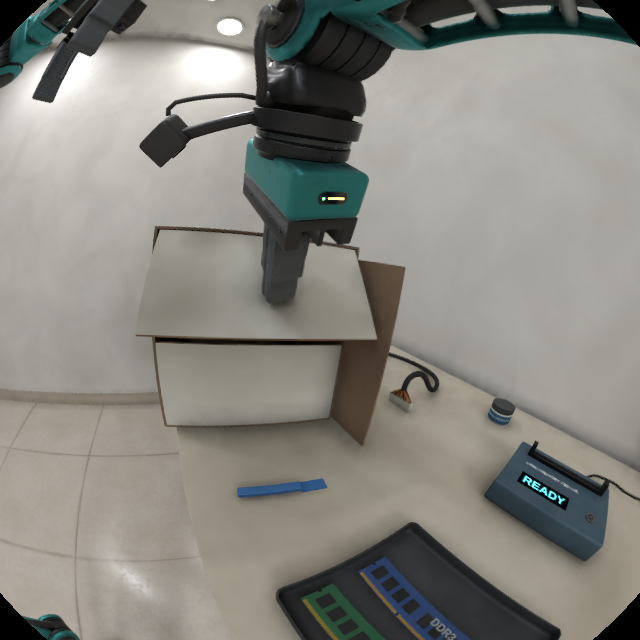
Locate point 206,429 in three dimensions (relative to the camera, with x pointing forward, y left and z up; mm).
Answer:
(303, 156, -151)

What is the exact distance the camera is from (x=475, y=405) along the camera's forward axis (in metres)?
0.451

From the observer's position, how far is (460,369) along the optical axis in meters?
0.597

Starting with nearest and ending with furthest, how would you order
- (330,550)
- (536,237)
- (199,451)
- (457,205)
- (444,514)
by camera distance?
(330,550) < (444,514) < (199,451) < (536,237) < (457,205)

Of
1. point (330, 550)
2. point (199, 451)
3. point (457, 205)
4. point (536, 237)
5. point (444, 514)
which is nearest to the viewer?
point (330, 550)

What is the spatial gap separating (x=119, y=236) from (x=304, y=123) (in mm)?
1498

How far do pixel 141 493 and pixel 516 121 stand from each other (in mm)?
1859

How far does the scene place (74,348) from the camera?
1.023 meters

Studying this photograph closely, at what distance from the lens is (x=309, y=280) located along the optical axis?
26.6cm

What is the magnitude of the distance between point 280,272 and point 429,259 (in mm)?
613

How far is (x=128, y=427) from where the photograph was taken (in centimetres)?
109.4

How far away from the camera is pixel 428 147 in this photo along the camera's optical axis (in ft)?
2.070

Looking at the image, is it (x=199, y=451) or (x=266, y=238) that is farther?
(x=199, y=451)

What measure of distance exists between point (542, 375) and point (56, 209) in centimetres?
214.7

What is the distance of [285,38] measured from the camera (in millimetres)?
68

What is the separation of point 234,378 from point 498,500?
0.370m

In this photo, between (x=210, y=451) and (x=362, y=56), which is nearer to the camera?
(x=362, y=56)

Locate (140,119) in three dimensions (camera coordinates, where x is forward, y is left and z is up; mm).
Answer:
(864, 1033, 1154)

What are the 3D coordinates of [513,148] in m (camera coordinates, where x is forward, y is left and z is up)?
(0.401, -0.489, 0.433)

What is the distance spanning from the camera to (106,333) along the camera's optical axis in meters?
1.131

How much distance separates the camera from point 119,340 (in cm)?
118.6

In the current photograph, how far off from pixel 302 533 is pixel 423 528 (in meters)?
0.125

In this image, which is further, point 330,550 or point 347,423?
point 347,423
